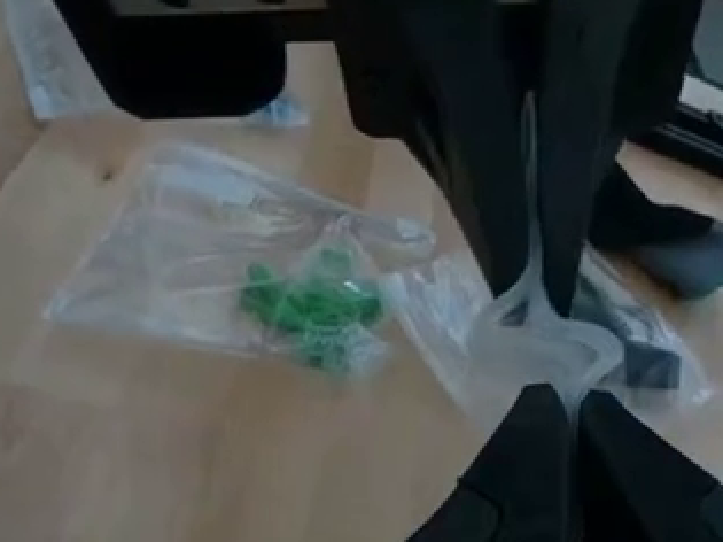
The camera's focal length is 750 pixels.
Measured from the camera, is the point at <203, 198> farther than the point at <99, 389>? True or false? true
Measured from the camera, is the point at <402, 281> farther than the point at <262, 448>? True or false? true
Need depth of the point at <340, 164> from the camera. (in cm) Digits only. 47
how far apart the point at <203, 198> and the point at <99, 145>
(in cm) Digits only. 6
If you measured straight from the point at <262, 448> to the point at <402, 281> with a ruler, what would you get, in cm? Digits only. 13
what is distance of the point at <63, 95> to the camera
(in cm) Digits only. 44
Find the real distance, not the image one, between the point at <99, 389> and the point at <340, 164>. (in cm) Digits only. 21
